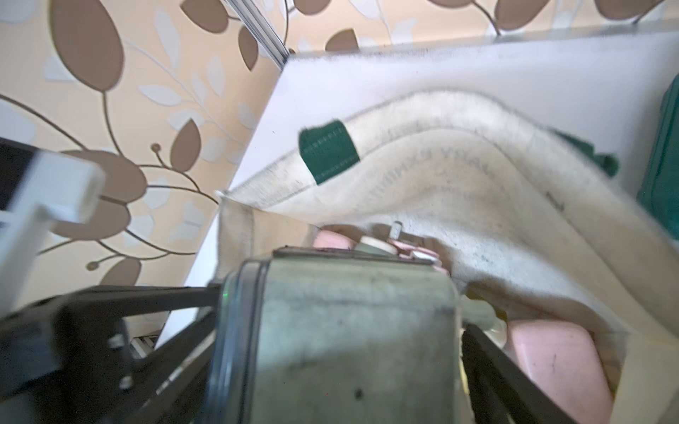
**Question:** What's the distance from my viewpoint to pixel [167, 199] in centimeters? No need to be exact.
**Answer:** 51 cm

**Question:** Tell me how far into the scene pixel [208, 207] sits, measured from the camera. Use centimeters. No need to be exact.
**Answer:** 59 cm

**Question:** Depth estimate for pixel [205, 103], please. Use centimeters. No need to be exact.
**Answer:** 54 cm

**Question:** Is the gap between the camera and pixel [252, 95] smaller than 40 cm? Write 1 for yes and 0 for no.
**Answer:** 0

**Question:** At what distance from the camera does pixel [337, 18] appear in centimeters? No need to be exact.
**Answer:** 49 cm

